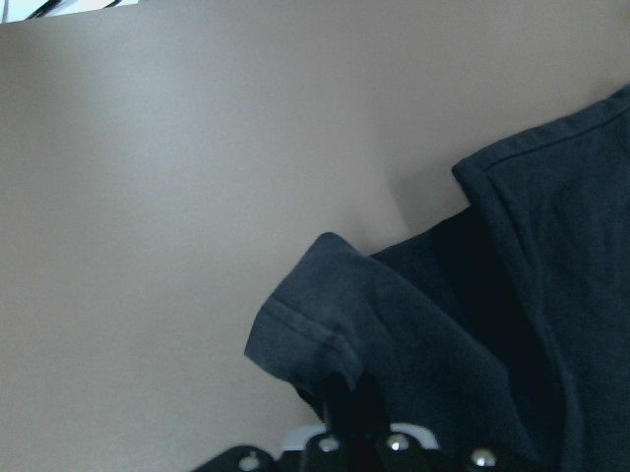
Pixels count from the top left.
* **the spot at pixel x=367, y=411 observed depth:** 5 in.
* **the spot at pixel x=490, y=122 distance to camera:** 11 in.
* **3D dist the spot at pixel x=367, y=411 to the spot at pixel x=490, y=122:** 8 in.
